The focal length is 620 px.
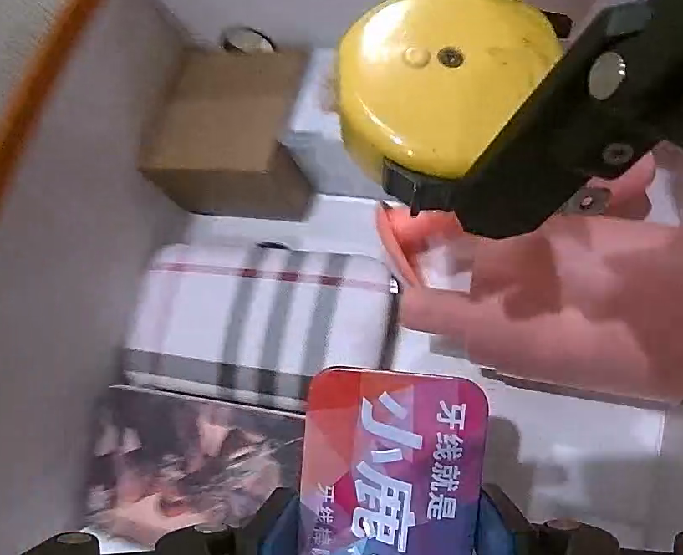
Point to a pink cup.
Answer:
(582, 313)

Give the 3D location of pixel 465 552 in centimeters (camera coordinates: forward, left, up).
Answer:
(11.4, -2.4, -5.5)

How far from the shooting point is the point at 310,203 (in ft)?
0.772

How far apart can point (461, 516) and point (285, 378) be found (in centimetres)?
10.4

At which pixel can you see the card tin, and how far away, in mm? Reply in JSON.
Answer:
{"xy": [389, 529], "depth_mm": 115}

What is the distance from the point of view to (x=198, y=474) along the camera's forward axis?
0.206 meters

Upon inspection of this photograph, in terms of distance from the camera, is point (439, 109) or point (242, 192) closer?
point (439, 109)

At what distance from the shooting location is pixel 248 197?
0.766ft

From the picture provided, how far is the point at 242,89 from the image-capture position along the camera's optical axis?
22.6cm

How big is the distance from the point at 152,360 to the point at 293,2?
0.460 ft

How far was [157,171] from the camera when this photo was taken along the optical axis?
23.4 cm

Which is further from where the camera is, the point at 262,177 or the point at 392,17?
the point at 262,177

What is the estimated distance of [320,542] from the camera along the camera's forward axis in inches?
4.60

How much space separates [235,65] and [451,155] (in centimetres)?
16.1

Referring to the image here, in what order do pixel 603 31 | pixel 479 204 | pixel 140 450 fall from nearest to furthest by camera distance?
pixel 603 31, pixel 479 204, pixel 140 450

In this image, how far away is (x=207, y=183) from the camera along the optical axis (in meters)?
0.232

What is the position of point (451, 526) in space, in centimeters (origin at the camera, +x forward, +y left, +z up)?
(11.5, -2.1, -4.9)

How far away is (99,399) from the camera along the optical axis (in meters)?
0.230
